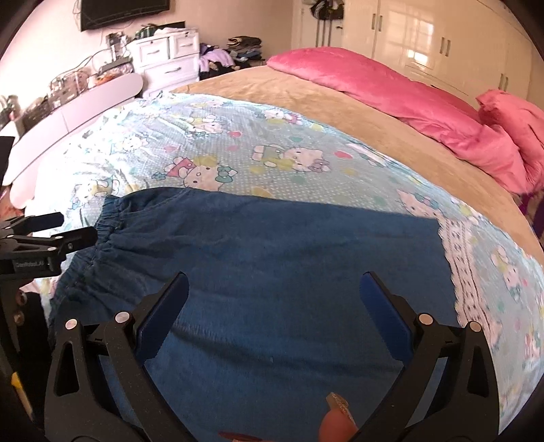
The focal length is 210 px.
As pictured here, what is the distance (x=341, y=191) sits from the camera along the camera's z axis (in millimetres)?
284

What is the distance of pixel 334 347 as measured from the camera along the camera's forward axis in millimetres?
136

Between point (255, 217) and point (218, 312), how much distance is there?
4.38 inches

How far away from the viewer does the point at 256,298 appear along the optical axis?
16.7cm

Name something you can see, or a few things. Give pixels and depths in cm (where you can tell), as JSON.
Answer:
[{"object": "pink duvet", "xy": [391, 88], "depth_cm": 59.7}, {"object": "pillow", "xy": [517, 119]}, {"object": "beige cover", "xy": [306, 92], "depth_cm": 67.3}, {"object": "waistband", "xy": [105, 231], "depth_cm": 19.5}, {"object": "pants", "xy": [272, 238], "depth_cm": 21.1}]

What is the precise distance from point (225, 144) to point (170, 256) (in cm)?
24.7

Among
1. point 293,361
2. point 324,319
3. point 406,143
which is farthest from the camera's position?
point 406,143

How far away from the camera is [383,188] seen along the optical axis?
29.6cm

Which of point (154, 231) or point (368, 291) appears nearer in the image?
point (368, 291)

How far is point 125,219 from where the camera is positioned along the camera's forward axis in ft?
0.691

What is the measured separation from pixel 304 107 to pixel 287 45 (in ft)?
9.864

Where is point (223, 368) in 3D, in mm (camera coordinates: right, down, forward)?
(-36, 113, 124)

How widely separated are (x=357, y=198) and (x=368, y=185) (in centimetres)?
4.6

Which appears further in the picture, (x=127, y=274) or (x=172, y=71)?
(x=172, y=71)

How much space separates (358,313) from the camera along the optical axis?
0.515 ft

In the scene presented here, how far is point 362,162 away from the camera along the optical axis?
1.130 feet

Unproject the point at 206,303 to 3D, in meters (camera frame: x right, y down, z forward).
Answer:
(-0.055, 0.073, 0.160)

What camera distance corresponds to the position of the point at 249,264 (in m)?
0.189
